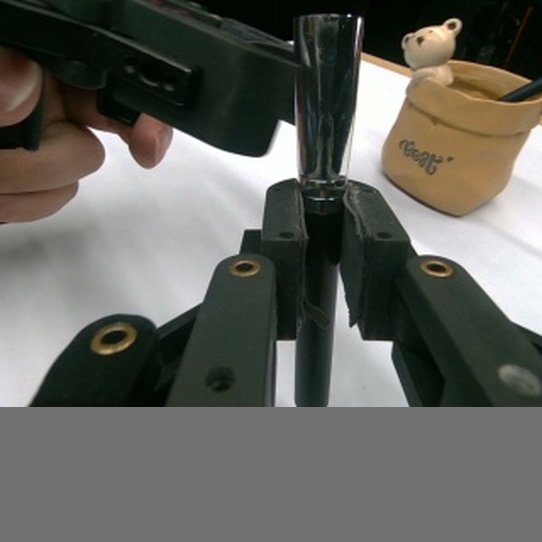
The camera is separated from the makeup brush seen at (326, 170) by 8 centimeters.
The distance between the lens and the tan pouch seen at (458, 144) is 21 centimeters.
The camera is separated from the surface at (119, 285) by 18 centimeters.
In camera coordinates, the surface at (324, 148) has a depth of 8 centimeters.
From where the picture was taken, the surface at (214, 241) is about 21 centimeters away.
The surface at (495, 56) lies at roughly 164 centimeters from the camera.
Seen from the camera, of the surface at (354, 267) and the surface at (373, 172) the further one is the surface at (373, 172).
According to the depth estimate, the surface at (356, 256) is 8 centimeters from the camera.
